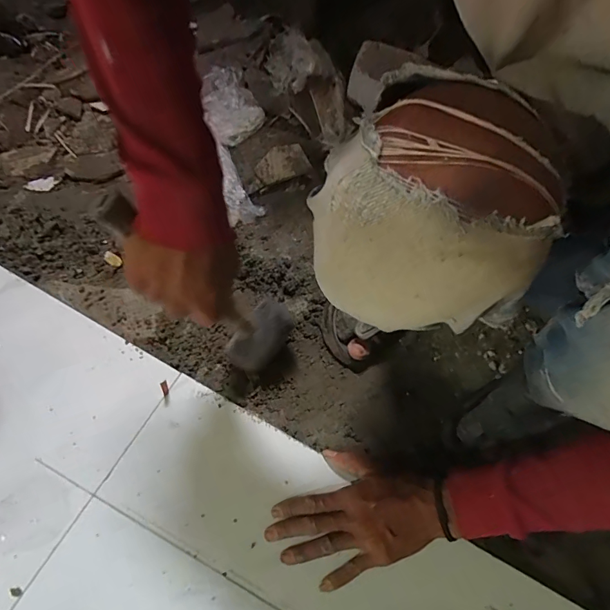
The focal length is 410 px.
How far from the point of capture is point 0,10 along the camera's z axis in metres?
0.970

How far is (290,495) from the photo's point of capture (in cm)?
45.3

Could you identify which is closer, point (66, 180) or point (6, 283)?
point (6, 283)

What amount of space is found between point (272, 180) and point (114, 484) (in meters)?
0.545

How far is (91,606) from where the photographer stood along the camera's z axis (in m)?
0.409

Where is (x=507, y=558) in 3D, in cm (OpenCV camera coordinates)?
(22.6, 28.4, 42.9)

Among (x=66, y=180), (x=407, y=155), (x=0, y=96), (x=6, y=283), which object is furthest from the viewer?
(x=0, y=96)

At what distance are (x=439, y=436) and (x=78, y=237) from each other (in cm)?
58.9

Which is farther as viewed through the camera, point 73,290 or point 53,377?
point 73,290

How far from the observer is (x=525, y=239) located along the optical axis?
0.561 ft

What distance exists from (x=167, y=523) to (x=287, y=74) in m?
0.801

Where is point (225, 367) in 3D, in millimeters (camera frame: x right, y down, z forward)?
(-103, 84, 534)

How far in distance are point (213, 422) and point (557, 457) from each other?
0.367 meters

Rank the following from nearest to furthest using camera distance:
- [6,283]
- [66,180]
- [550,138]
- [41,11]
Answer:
[550,138] → [6,283] → [66,180] → [41,11]

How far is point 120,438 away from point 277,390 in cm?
19.5

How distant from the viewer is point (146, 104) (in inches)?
10.67

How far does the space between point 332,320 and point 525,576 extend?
377mm

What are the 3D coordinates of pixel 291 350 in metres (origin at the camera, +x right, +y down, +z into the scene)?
(-0.018, 0.064, 0.561)

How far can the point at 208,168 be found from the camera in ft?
0.979

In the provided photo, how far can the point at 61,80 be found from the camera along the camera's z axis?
0.891 metres

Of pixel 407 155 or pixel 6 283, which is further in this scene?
pixel 6 283

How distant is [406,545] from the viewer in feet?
1.309

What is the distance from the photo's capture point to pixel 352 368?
22.31 inches
